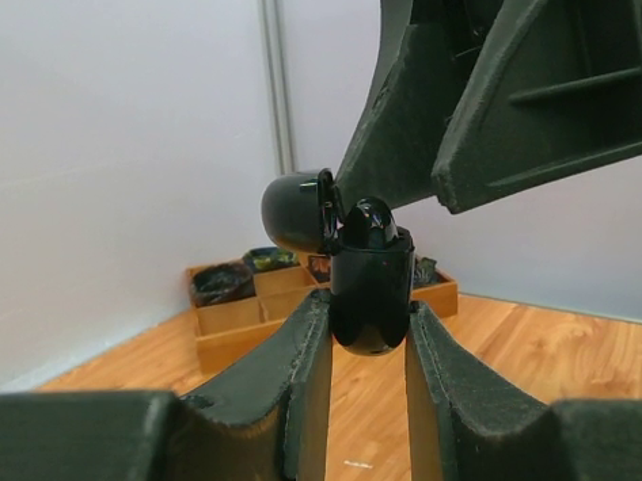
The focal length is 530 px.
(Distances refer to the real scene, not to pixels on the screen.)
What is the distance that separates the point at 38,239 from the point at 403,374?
47.0 centimetres

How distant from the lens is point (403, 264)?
12.1 cm

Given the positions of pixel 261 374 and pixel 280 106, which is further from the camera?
pixel 280 106

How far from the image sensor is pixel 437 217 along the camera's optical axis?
2.883 ft

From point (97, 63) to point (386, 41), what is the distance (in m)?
0.62

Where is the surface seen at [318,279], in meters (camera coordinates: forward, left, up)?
(0.774, 0.003, -0.057)

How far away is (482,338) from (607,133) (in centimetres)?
54.2

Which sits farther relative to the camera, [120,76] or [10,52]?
[120,76]

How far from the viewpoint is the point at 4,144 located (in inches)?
24.90

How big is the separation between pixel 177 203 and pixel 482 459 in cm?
82.8

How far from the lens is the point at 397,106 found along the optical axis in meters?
0.18

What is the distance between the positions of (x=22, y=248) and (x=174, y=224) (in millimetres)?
222

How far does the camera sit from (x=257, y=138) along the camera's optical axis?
0.96 m

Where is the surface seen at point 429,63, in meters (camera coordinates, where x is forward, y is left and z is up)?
(0.186, -0.039, 0.063)

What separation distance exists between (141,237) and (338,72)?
0.42 meters

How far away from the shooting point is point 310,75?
939 millimetres

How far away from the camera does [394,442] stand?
494 mm

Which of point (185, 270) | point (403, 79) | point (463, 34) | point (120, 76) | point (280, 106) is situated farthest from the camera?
point (280, 106)

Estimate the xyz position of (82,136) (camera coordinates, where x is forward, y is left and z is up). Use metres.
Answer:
(0.705, 0.303, 0.134)

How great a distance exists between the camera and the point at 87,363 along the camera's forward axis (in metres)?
0.71

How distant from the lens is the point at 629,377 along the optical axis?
54.2 cm

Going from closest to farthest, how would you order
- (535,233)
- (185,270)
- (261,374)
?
(261,374) → (535,233) → (185,270)

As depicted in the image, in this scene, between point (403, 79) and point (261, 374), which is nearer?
point (261, 374)
